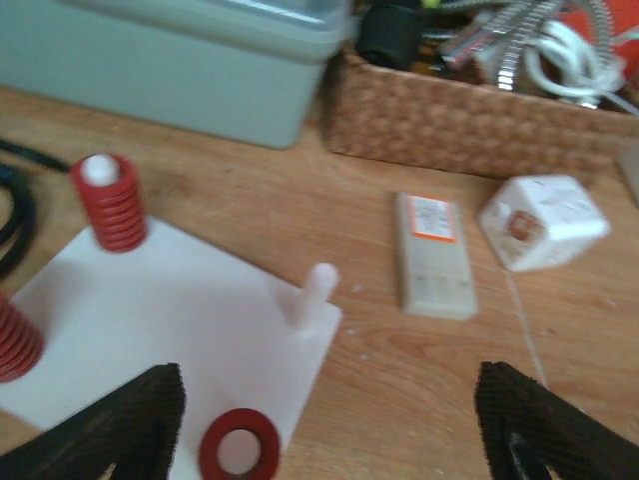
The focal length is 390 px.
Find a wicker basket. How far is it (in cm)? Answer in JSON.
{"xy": [479, 110], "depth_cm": 29.4}
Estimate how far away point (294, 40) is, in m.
0.224
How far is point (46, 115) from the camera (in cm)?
28.7
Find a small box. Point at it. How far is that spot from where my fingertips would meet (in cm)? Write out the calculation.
Where the fingertips would meet: at (329, 381), depth ≈ 9.5 cm
Small box: at (434, 255), depth ≈ 27.5 cm
Ahead = object depth - fingertip depth = 27.5 - 9.5 = 18.0 cm
Right of the fingertips ≈ 7.6 cm
Down from the fingertips ≈ -2.6 cm
Distance = √(ahead² + right² + down²) = √(18.0² + 7.6² + (-2.6)²) = 19.7 cm
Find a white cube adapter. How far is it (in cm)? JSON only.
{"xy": [544, 220], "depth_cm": 26.6}
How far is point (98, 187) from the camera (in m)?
0.185
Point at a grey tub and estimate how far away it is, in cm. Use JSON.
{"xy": [180, 60], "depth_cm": 24.6}
